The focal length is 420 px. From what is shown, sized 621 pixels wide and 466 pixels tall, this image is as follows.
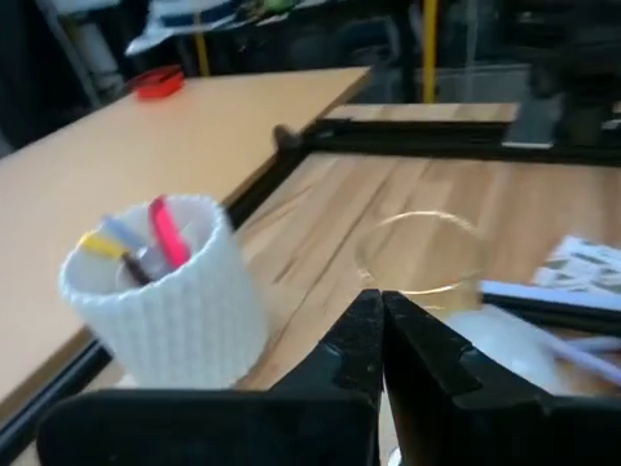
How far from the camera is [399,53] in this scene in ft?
7.385

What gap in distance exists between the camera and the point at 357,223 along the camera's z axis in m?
0.468

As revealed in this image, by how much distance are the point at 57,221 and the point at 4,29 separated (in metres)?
3.301

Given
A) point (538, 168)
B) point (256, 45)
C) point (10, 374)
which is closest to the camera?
point (10, 374)

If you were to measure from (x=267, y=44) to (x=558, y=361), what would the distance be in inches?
85.26

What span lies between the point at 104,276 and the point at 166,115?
0.782 m

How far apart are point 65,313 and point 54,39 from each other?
13.653 ft

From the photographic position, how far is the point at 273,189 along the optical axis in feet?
1.882

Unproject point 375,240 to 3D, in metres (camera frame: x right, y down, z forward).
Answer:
(0.045, 0.005, 0.283)

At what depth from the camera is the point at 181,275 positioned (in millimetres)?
260

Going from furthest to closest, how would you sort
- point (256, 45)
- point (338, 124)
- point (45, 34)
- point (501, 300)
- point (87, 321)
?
point (45, 34) > point (256, 45) > point (338, 124) > point (501, 300) > point (87, 321)

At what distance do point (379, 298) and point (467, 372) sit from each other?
0.123 ft

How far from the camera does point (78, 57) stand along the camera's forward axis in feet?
13.396

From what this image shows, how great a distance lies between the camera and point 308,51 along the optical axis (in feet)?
7.074

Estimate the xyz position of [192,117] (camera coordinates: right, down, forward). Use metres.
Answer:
(-0.263, -0.258, 0.948)

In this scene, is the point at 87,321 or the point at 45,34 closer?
the point at 87,321

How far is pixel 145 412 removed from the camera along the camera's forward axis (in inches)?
1.35

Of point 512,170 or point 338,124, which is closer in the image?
point 512,170

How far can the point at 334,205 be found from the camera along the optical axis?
1.671ft

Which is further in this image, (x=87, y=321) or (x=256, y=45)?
(x=256, y=45)

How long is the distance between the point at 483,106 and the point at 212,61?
6.312 ft

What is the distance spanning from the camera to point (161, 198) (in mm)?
316

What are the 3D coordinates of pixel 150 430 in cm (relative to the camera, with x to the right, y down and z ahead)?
(-1.3, 1.6, 3.5)
